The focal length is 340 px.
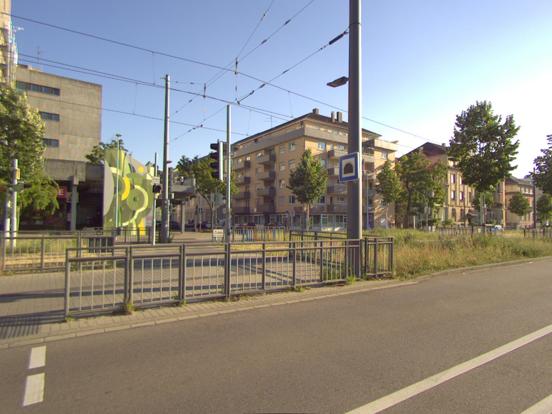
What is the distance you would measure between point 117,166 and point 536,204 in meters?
60.9

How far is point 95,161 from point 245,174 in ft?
109

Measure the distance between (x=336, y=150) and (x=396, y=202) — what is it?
23.1 m

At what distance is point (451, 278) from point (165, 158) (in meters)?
16.7

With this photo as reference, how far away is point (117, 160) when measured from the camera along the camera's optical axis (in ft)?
113

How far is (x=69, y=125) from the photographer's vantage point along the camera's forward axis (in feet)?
163

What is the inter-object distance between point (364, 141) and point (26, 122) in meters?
51.4

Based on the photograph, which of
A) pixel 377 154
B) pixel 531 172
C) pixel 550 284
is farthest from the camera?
pixel 377 154

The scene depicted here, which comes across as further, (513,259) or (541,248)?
(541,248)

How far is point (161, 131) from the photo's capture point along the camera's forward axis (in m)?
20.9

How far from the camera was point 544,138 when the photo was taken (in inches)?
786

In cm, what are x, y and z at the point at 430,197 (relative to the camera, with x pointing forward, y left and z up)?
(6138, -2829, 170)

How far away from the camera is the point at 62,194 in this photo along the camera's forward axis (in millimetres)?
32775

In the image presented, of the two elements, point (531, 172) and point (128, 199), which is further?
point (128, 199)

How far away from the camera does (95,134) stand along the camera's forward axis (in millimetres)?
51534

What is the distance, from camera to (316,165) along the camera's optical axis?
24510 millimetres

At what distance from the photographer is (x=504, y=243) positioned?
13.9 m

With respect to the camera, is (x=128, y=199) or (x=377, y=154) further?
(x=377, y=154)

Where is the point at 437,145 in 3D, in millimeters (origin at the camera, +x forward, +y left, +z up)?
(78188, -37581, 13699)

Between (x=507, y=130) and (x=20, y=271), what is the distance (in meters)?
17.4

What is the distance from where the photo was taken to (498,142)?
46.5 ft

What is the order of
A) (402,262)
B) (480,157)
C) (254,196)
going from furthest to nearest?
(254,196), (480,157), (402,262)

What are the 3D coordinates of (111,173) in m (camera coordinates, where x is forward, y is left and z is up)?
(34.00, 16.23, 3.20)
